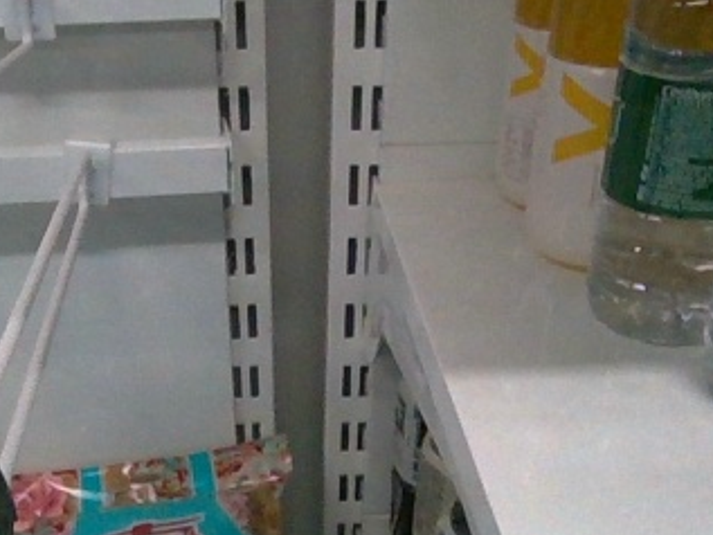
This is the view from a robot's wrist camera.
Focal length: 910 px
**Question:** Checking: how far is the point at <129, 147> from my camera right now, in mm? Answer in JSON.
**Answer:** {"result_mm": 497}

**Question:** Find the distance between the point at <594, 322> and the camera. Give it in mm. Answer in JSON.
**Answer:** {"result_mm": 415}

**Question:** Could you tell me how far apart the point at <691, 77> and the point at <594, 322> really are, in mm? Answer in JSON.
**Answer:** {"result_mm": 122}

**Question:** From where this photo was taken, how far away is the point at <691, 77>, in mm? Answer in JSON.
**Answer:** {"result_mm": 340}

**Question:** how far is it the point at <498, 5> to the point at <129, 147>
Give it in mm. Answer in JSON.
**Answer:** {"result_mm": 222}

**Question:** is the point at <376, 61> further away than 300 mm from cam
Answer in JSON.
**Answer:** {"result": true}

**Question:** Camera-wise, the point at <444, 3> or the point at <655, 66>, which is closer? Answer in JSON.
**Answer:** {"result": "point at <655, 66>"}

**Question:** Estimate the distance from the camera to the point at <498, 5>. Give it in mm. Answer in JSON.
**Answer:** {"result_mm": 520}

